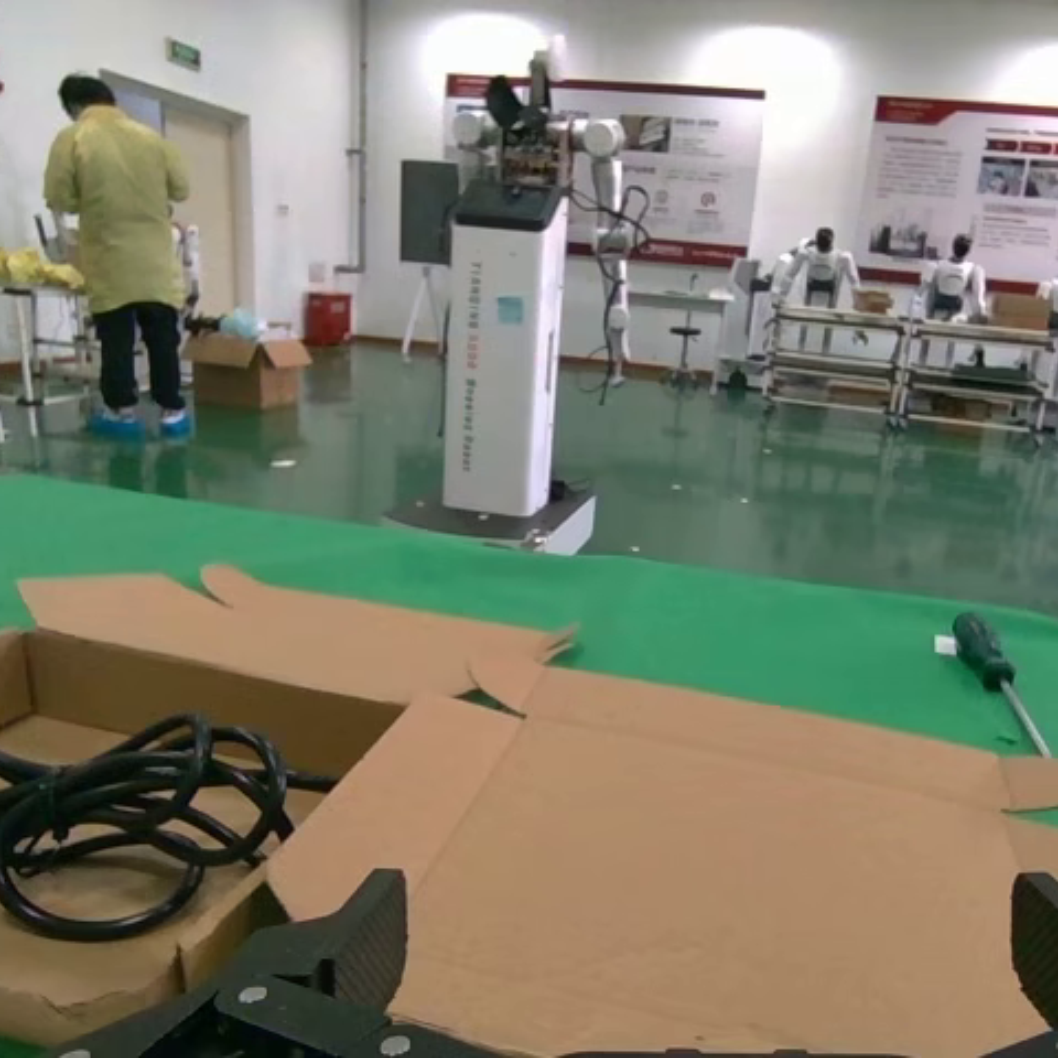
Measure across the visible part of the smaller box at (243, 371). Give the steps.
True span ~ 62.9 cm
Opposite edges: (195, 371), (300, 371)
Span in the image = 300 - 195 = 105 px
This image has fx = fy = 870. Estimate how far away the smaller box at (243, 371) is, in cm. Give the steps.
Distance = focal length * true span / span in the image = 870 * 62.9 / 105 = 521.2 cm
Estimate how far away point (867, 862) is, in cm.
35.5
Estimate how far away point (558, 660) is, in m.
0.624
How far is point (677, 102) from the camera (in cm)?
645.7
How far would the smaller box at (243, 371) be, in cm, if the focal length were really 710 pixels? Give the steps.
Distance = focal length * true span / span in the image = 710 * 62.9 / 105 = 425.3 cm
